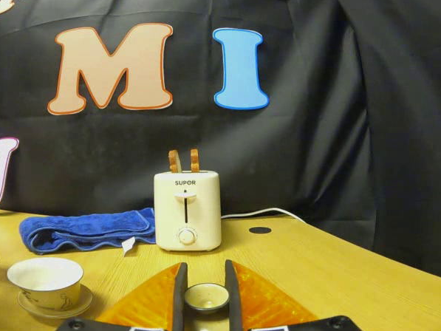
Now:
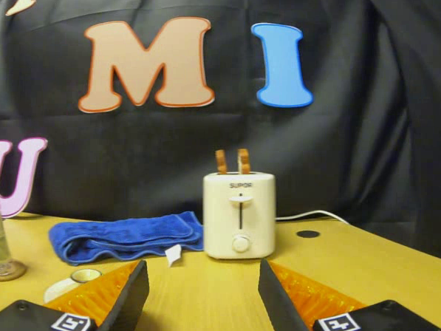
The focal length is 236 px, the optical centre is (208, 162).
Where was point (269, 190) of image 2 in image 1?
[213, 187]
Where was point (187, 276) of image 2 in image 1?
[137, 265]
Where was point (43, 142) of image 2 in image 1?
[15, 142]
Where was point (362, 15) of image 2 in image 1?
[329, 18]
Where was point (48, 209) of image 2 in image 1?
[20, 205]
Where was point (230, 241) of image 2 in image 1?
[177, 233]
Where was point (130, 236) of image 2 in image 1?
[91, 229]
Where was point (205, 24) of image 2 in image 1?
[168, 29]
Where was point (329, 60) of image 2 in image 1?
[289, 63]
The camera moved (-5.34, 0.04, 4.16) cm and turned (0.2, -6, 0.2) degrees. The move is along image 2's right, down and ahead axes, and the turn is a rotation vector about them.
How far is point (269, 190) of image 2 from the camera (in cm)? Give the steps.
Match in image 1: (213, 187)
Lens distortion: too large to triangulate
Depth by eye ~ 41.4 cm
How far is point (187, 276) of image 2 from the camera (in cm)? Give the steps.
Match in image 1: (137, 265)
Lens distortion: too large to triangulate
Depth by eye ~ 35.0 cm
